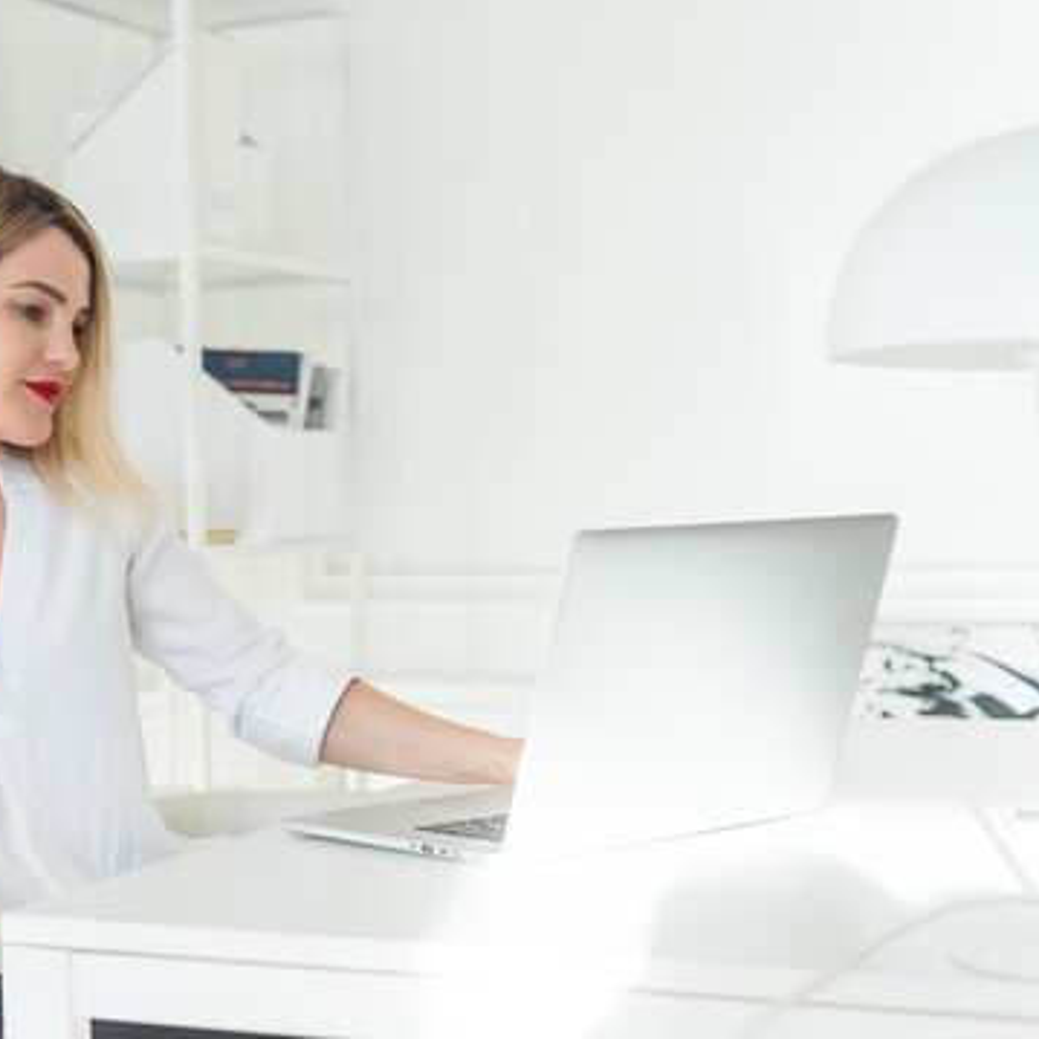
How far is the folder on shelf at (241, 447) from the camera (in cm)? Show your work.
Edges: (116, 397), (345, 520)
Actual size ≈ 37.1 cm
Size in pixels = √((345 - 116)² + (520 - 397)²) = 260 px
Focal length ≈ 1840 px
Depth = focal length · actual size / size in pixels = 1840 · 37.1 / 260 = 262.6 cm
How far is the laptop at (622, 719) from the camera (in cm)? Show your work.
Edges: (290, 823), (834, 788)
Actual size ≈ 33.7 cm
Size in pixels = √((834 - 290)² + (823 - 788)²) = 545 px
Depth = focal length · actual size / size in pixels = 1840 · 33.7 / 545 = 113.8 cm
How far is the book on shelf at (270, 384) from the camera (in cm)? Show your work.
Edges: (201, 367), (338, 375)
Actual size ≈ 20.8 cm
Size in pixels = √((338 - 201)² + (375 - 367)²) = 137 px
Depth = focal length · actual size / size in pixels = 1840 · 20.8 / 137 = 279.4 cm
